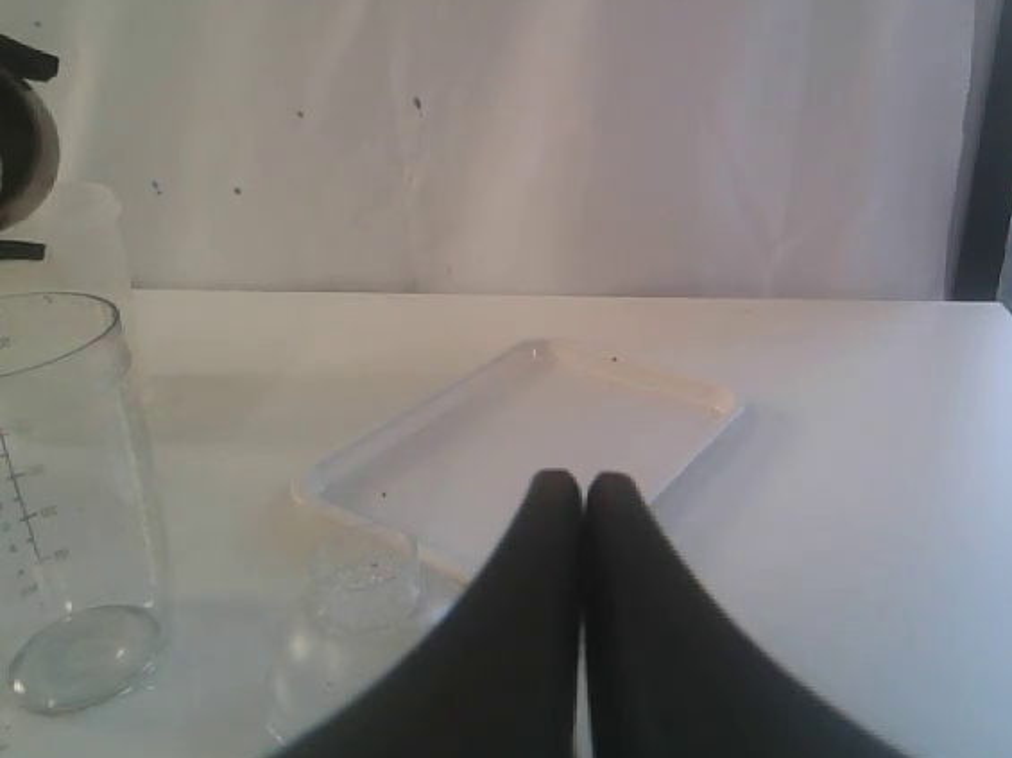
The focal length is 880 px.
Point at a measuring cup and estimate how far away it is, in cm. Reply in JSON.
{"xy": [81, 529], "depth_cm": 33.7}
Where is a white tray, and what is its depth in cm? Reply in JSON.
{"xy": [443, 472], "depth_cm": 50.9}
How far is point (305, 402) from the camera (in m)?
0.596
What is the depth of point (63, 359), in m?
0.313
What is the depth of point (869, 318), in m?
0.706
